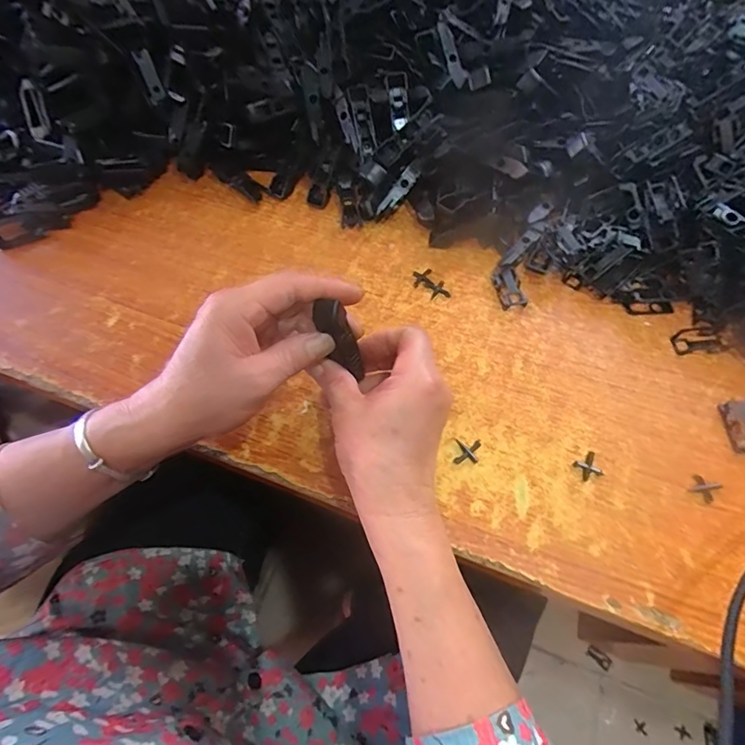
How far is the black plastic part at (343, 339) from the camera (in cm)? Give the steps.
Opposite edges: (326, 298), (358, 382)
Actual size ≈ 6.0 cm
Size in the image = √((358 - 326)² + (382 - 298)²) = 90 px
Focal length ≈ 480 px
Distance from the camera = focal length · actual size / size in the image = 480 · 6.0 / 90 = 32.0 cm
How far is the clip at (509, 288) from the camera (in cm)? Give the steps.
Opposite edges: (502, 266), (518, 307)
Actual size ≈ 3.6 cm
Size in the image = √((518 - 502)² + (307 - 266)²) = 44 px
Distance from the camera = focal length · actual size / size in the image = 480 · 3.6 / 44 = 39.3 cm
